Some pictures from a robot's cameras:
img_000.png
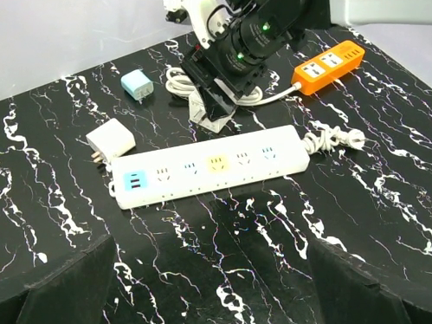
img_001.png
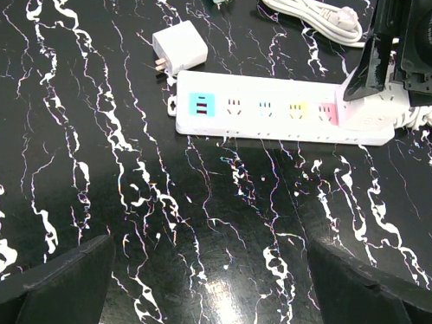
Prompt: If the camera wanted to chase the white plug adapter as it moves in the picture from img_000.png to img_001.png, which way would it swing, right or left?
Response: right

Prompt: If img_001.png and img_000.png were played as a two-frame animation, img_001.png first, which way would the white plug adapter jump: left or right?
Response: left

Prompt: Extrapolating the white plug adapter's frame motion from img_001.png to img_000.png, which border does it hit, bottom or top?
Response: bottom

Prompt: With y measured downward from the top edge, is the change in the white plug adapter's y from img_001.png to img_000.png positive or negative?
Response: positive

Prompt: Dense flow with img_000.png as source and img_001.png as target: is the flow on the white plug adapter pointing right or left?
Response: right

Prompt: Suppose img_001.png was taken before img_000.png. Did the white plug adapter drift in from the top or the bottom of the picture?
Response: the top

